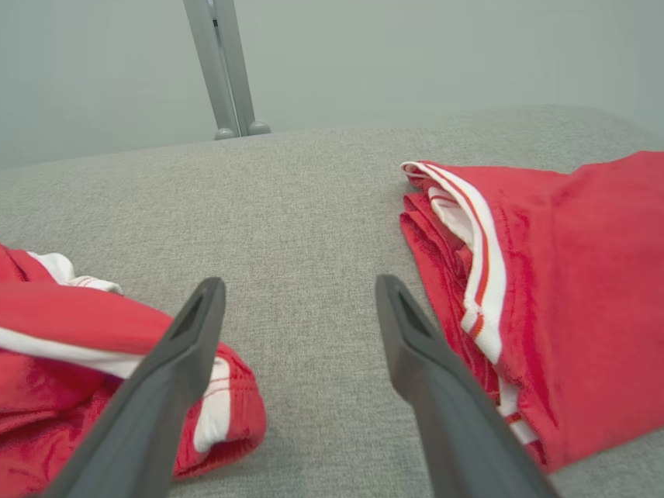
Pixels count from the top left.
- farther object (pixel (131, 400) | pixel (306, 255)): pixel (306, 255)
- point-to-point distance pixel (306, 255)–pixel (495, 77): 632 mm
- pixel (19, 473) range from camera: 118 mm
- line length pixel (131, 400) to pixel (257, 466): 97 mm
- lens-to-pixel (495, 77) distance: 697 mm
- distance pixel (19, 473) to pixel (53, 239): 178 mm
